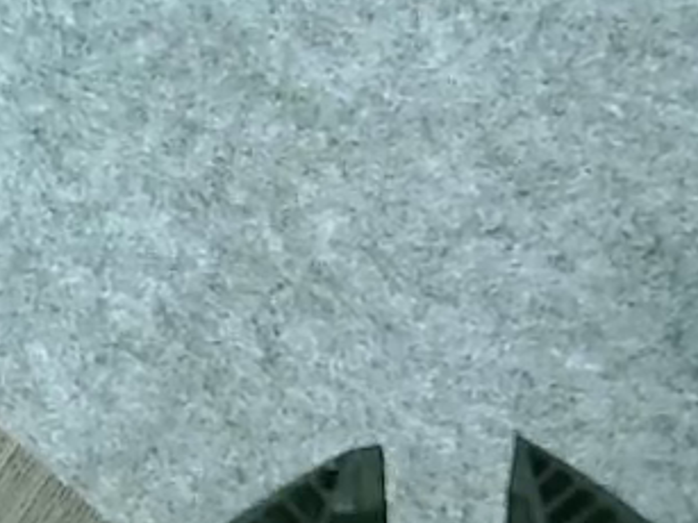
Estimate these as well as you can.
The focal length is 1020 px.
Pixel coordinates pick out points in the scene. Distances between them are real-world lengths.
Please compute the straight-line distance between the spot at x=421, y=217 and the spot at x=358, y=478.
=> I'd say 82 millimetres.
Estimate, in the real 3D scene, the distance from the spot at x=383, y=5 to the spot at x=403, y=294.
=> roughly 54 millimetres
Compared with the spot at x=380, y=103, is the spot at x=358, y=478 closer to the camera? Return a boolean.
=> true
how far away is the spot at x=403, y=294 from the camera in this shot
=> Around 198 millimetres.
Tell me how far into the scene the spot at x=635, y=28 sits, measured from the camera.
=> Looks like 178 millimetres.
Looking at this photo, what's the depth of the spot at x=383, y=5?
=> Roughly 195 millimetres from the viewpoint.
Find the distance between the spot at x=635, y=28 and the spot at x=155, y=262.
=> roughly 107 millimetres
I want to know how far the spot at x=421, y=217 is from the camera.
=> 195 millimetres, roughly.
